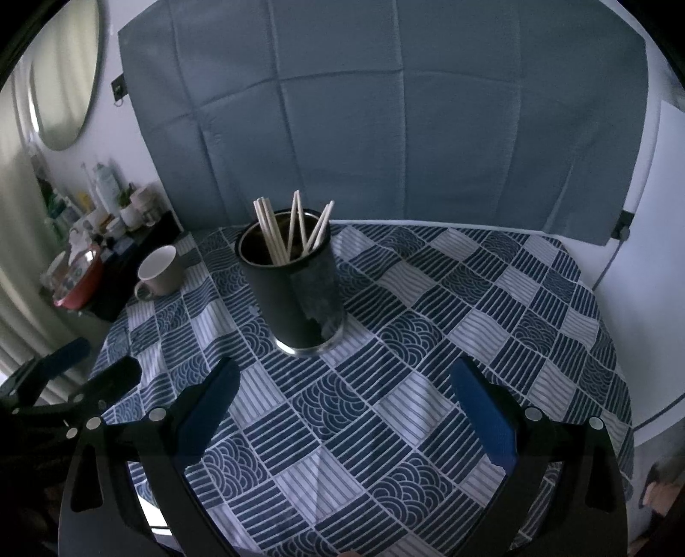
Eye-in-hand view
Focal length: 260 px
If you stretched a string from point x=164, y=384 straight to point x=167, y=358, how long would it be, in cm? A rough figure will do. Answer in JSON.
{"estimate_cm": 5}
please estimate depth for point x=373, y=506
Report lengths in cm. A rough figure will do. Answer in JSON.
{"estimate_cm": 21}
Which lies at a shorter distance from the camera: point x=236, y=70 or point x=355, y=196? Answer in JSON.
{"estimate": "point x=236, y=70"}
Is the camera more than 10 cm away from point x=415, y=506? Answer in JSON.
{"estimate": true}
